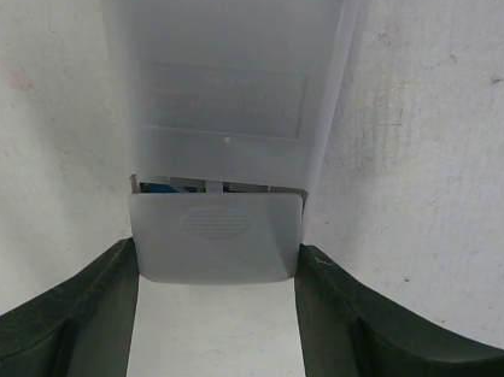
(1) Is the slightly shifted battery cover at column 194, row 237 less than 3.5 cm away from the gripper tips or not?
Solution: yes
